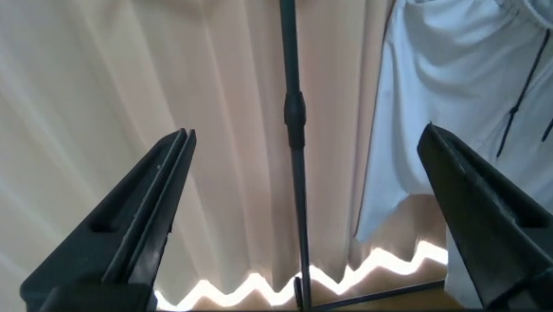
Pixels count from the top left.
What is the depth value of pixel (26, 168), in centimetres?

70.3 cm.

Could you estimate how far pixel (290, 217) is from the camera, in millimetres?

963 mm.

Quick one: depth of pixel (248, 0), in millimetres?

524 mm.

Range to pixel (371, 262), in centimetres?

113.9 cm.

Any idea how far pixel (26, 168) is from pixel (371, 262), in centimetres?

108.3 cm.

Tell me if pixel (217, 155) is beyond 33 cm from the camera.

Yes.

